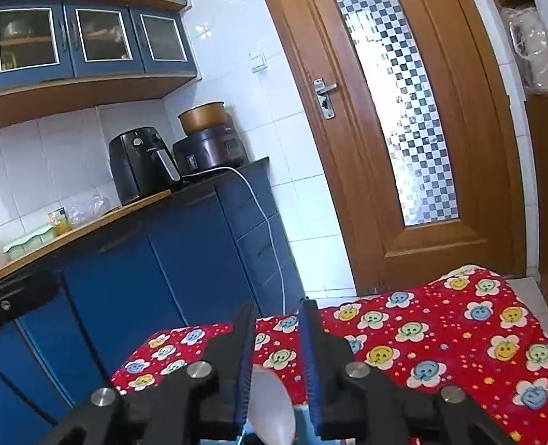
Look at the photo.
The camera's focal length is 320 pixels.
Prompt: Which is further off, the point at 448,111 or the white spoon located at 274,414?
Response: the point at 448,111

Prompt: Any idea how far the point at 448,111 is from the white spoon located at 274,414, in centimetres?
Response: about 127.7 centimeters

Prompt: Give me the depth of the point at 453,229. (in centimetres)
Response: about 121.8 centimeters

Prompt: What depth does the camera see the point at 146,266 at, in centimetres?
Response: about 88.1 centimeters

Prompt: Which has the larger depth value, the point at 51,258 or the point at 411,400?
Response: the point at 51,258

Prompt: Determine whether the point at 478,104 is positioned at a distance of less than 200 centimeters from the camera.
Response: yes

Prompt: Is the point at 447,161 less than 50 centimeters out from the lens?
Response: no

